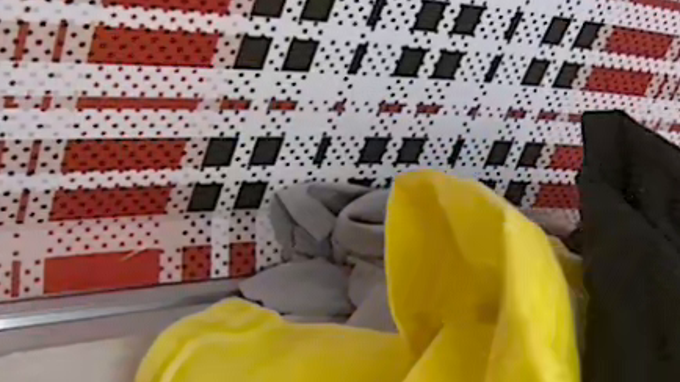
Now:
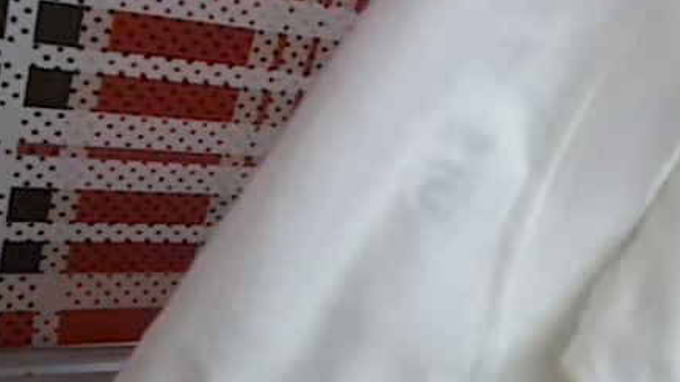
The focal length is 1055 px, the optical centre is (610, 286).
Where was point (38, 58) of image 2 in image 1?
out of view
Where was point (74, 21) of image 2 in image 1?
out of view
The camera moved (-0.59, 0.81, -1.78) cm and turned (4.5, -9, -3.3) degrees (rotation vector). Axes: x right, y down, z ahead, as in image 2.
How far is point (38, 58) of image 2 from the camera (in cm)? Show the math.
Same point in image 1: out of view, so can't triangulate
Estimated depth ≈ 49.5 cm
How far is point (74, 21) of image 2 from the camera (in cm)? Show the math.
Same point in image 1: out of view, so can't triangulate
Estimated depth ≈ 49.2 cm
